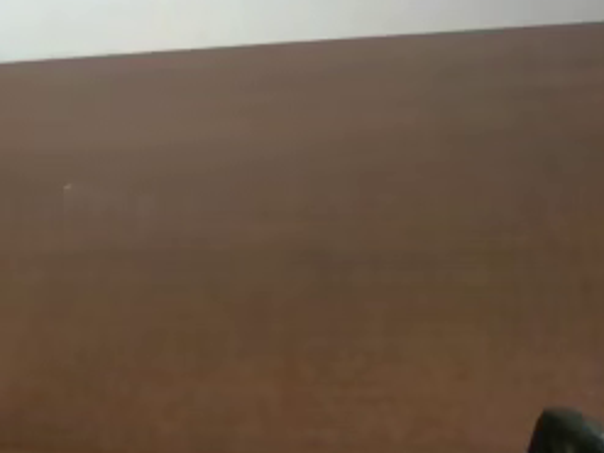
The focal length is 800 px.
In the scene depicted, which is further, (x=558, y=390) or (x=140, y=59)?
(x=140, y=59)

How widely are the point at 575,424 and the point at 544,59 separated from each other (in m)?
0.511

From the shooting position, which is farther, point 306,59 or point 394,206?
point 306,59

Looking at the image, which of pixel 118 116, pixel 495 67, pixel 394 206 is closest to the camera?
pixel 394 206

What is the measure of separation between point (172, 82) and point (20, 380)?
295 millimetres

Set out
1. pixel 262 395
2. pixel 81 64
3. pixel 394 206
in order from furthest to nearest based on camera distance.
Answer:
pixel 81 64
pixel 394 206
pixel 262 395

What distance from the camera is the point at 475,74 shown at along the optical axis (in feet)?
1.835

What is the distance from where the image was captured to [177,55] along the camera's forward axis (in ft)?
1.993

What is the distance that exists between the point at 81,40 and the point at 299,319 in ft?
1.158

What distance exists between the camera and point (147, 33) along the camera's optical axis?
23.87 inches

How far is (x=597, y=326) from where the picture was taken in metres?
0.360

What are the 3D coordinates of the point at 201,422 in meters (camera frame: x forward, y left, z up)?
(0.316, 0.040, -0.076)

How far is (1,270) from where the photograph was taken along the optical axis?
0.395 metres

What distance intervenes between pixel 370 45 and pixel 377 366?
327 mm

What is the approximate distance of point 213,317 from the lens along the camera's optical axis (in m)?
0.365

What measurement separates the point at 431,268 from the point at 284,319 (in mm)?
76

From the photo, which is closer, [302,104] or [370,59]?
[302,104]

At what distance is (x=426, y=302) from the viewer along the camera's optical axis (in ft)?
1.224

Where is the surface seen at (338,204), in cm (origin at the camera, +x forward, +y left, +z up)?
(43.8, -1.8, 1.2)

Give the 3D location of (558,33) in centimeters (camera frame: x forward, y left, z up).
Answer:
(60.5, -18.0, 14.0)

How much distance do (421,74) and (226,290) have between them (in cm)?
25.4

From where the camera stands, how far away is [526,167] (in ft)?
1.519

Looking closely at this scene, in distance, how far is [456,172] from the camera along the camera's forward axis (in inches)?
18.11
